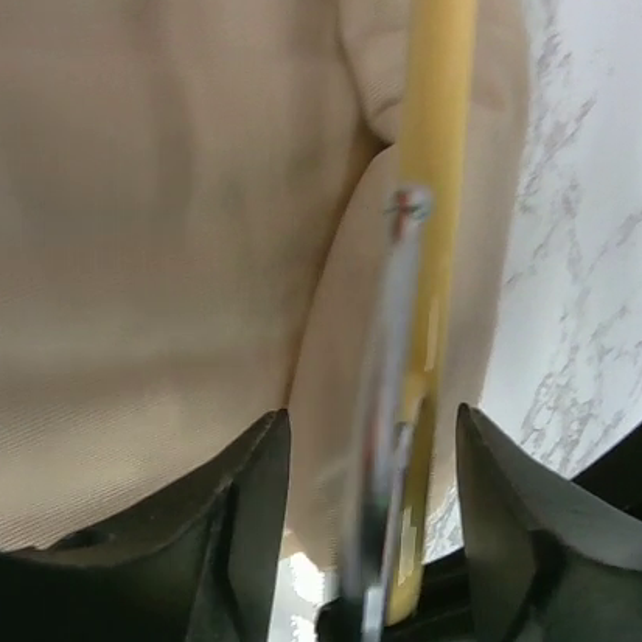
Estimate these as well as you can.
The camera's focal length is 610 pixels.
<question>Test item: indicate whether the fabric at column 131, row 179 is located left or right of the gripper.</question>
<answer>left</answer>
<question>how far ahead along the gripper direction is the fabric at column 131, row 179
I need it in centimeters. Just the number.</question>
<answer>5.7</answer>
